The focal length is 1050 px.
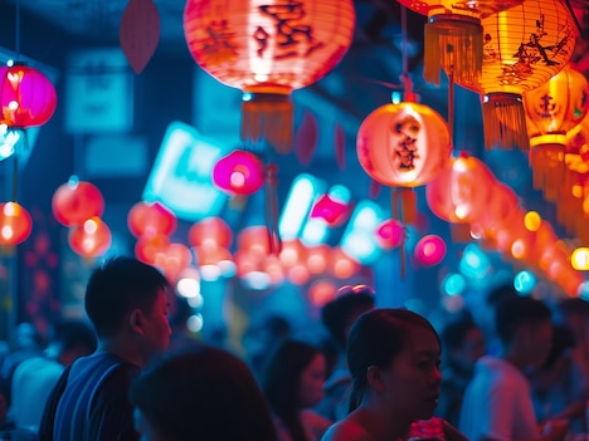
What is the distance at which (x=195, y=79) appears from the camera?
1665 cm

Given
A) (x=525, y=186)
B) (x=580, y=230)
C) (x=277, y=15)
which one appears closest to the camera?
(x=277, y=15)

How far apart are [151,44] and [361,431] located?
268 centimetres

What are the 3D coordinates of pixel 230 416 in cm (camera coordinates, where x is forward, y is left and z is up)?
(205, 12, -39)

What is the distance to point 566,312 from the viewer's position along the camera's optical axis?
9.57m

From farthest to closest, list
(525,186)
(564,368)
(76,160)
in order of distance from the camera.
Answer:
(525,186)
(76,160)
(564,368)

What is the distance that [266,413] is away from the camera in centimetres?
211

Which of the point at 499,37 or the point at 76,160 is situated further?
the point at 76,160

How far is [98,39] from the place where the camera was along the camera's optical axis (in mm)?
14995

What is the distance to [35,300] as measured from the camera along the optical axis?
14.5m

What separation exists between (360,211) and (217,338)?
5.83 m

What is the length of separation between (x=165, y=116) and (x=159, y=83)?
567 millimetres

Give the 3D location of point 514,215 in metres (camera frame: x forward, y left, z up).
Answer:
(12.78, -2.69, 0.06)

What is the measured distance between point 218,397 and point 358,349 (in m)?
1.32

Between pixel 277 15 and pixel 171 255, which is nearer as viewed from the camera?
pixel 277 15

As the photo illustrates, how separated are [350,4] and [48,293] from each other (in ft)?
36.9

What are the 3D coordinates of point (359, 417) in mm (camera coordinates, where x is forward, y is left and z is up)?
(3195, -198, -604)

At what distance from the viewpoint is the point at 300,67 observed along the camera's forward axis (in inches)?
176

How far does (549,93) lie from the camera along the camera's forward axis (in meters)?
6.12

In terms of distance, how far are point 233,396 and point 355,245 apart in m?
19.6

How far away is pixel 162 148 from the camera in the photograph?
16.0 m

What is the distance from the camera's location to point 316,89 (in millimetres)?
9279

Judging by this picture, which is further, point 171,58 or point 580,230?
point 171,58
